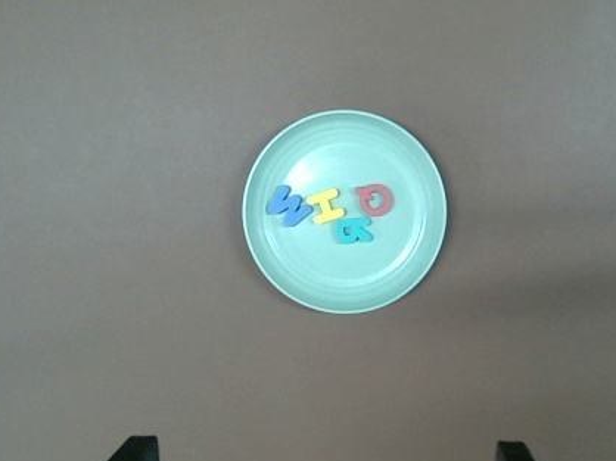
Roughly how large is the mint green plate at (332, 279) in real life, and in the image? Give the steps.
Actual span ≈ 20.1 cm
Opposite edges: (242, 212), (447, 212)
Span in the image = 447 - 242 = 205 px
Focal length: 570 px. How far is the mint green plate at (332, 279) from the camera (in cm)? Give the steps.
Distance from the camera = focal length × actual span / span in the image = 570 × 20.1 / 205 = 55.9 cm
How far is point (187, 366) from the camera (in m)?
0.603
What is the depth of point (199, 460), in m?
0.618
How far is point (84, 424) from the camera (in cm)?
61.0
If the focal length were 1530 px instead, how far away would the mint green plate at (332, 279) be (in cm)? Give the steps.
Distance from the camera = focal length × actual span / span in the image = 1530 × 20.1 / 205 = 150.0 cm
